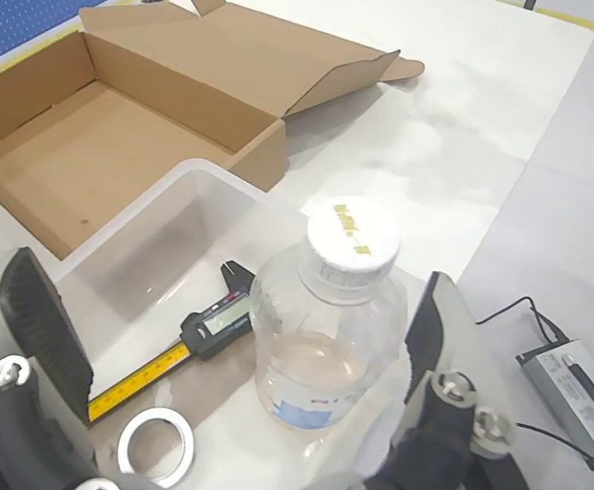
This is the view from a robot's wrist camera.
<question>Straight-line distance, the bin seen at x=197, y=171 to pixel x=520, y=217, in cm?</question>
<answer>134.7 centimeters.</answer>
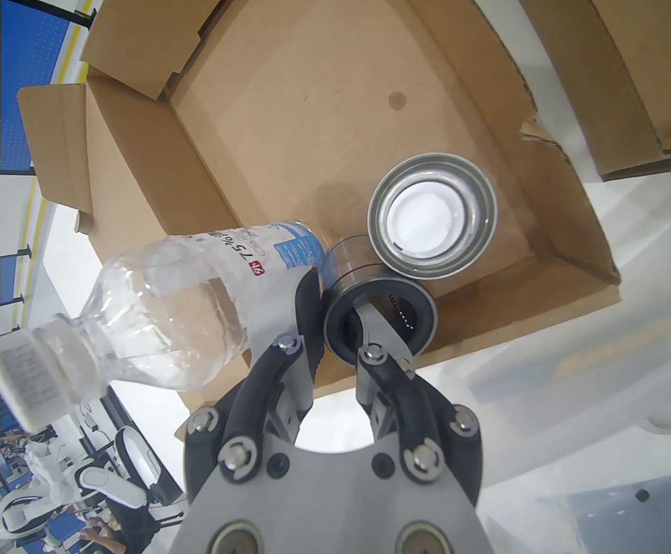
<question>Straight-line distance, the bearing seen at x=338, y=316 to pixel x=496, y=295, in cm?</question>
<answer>9.4 centimeters.</answer>
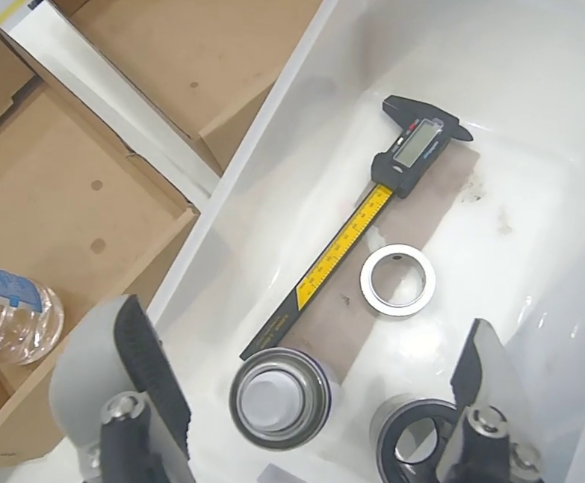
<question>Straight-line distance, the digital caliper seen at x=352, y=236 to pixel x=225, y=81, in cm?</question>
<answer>19.2 centimeters.</answer>
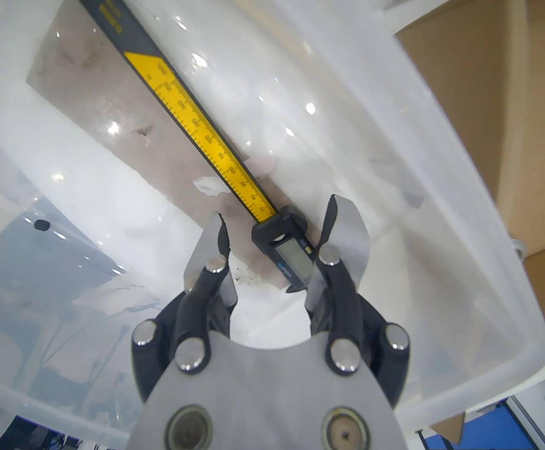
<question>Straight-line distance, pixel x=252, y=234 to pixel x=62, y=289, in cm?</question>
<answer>14.1 centimeters.</answer>
